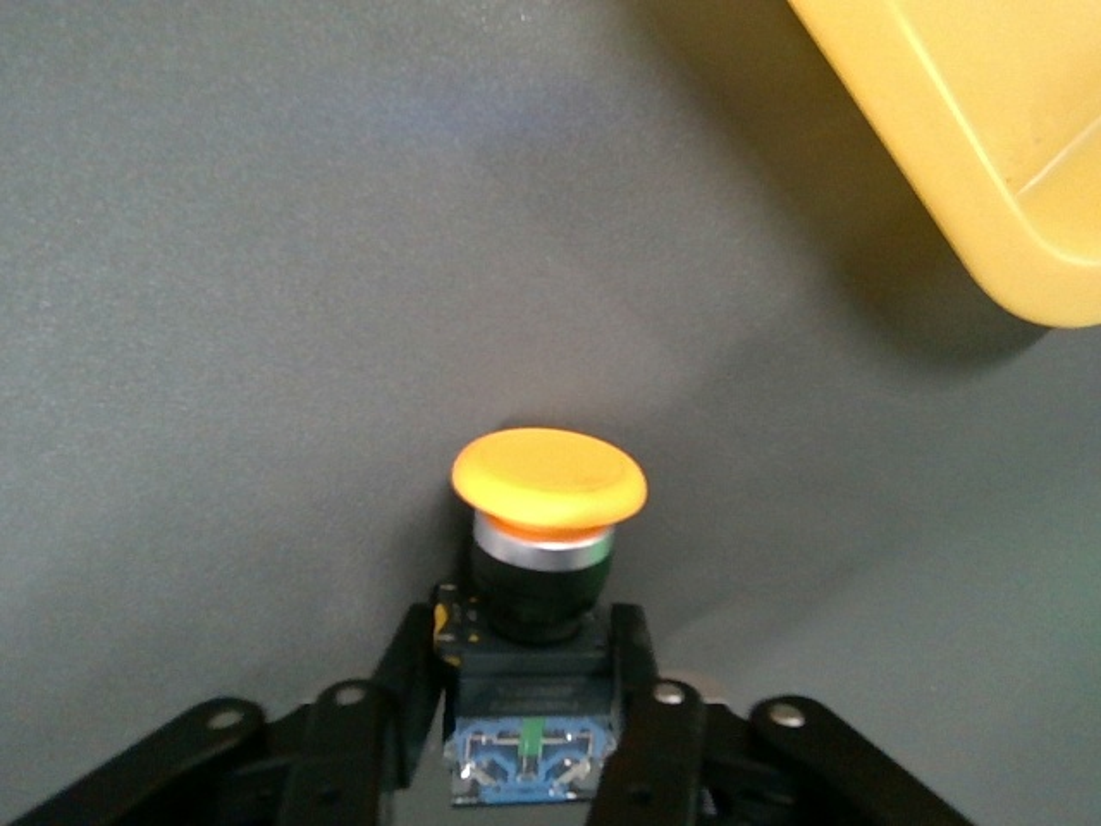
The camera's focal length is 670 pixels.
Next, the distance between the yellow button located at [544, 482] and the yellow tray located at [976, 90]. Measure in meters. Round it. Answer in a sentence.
Measured in 3D, the distance from the yellow button located at [544, 482] to the yellow tray located at [976, 90] is 0.13 m.
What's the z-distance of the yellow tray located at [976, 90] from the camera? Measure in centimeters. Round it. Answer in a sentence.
From the viewpoint of this photo, the yellow tray located at [976, 90] is 15 cm away.
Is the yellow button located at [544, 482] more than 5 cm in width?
No.
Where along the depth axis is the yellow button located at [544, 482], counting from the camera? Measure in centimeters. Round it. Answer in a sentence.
From where the picture was taken, the yellow button located at [544, 482] is about 13 cm away.
